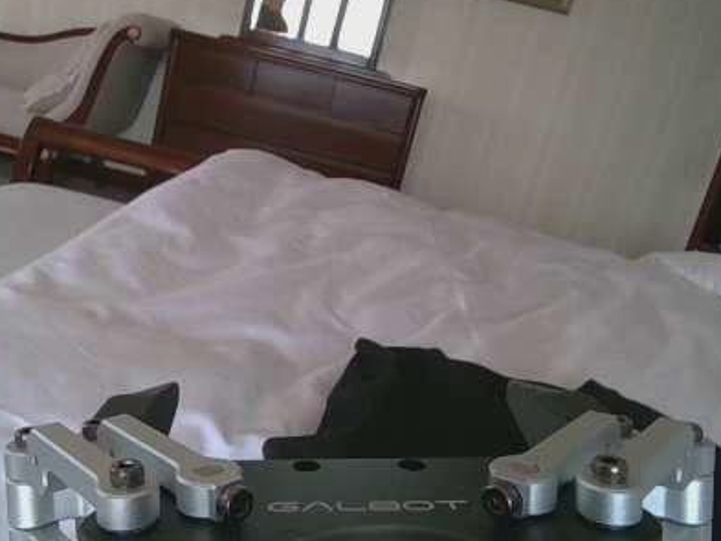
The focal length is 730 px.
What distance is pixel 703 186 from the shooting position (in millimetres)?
3736

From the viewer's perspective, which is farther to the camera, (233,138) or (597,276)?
(233,138)

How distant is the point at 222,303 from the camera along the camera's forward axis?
731mm

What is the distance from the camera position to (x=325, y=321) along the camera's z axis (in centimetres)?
78.7

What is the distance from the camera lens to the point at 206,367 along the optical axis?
0.576m

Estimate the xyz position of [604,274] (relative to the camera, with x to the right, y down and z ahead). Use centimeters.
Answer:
(47.4, 0.6, 145.2)

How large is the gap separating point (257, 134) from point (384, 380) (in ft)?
8.939

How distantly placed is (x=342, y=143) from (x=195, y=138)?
65.9cm

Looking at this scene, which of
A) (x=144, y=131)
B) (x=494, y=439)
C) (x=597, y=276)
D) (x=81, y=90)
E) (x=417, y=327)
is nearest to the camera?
(x=494, y=439)

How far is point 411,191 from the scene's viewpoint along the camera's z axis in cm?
373.1

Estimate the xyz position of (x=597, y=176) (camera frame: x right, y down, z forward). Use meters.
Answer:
(1.186, -0.475, 3.718)

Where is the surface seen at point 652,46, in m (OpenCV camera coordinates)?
(1.411, -1.090, 3.556)

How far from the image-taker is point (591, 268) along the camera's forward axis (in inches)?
57.32

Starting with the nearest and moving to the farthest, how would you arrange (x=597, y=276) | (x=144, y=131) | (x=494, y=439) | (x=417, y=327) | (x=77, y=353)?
1. (x=77, y=353)
2. (x=494, y=439)
3. (x=417, y=327)
4. (x=597, y=276)
5. (x=144, y=131)

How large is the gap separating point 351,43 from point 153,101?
1008 millimetres

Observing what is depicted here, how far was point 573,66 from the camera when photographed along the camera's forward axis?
3.574 meters

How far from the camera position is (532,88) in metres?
3.600

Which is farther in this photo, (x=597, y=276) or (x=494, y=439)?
(x=597, y=276)

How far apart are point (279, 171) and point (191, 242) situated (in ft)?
2.330

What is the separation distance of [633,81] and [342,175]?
1.549 meters

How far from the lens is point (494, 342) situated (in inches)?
34.09

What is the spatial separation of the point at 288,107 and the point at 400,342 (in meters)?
2.521

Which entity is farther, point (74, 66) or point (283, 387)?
point (74, 66)
